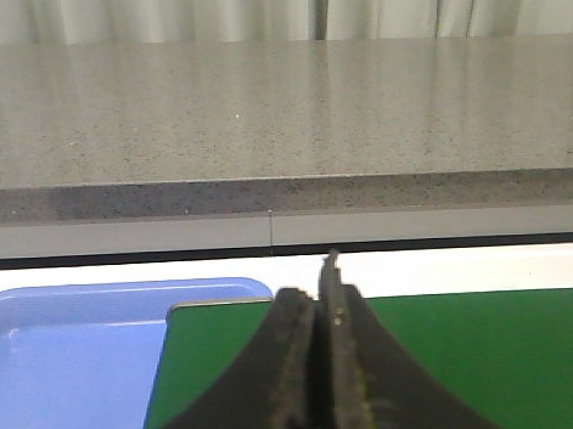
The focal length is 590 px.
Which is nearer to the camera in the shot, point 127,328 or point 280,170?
point 127,328

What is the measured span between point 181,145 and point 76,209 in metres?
0.14

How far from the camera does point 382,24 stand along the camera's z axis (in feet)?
3.91

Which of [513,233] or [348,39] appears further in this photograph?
[348,39]

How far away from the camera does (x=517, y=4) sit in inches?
48.20

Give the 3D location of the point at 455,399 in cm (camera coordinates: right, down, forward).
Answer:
(2.1, 2.3, 7.6)

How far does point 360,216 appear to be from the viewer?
24.97 inches

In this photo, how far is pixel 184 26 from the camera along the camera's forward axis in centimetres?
118.2

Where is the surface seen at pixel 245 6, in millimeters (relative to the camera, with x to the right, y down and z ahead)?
(-81, -408, 1161)

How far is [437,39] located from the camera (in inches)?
45.61

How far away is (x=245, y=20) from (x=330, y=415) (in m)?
1.17

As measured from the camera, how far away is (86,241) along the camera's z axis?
63.8 centimetres

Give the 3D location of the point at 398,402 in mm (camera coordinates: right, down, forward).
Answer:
(14, 24, 76)

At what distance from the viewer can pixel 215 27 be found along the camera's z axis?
46.50 inches

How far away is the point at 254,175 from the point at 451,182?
8.08 inches

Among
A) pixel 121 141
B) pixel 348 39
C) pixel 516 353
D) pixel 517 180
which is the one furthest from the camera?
pixel 348 39

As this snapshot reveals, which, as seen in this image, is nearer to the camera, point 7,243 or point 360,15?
point 7,243

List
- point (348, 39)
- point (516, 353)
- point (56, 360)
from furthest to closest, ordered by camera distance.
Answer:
point (348, 39)
point (56, 360)
point (516, 353)

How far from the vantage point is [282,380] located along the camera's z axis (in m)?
0.08

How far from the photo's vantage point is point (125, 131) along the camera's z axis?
730 mm

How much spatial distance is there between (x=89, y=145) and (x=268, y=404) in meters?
0.67

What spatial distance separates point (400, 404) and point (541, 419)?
12.76 inches

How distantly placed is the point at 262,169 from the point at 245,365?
54.2 centimetres
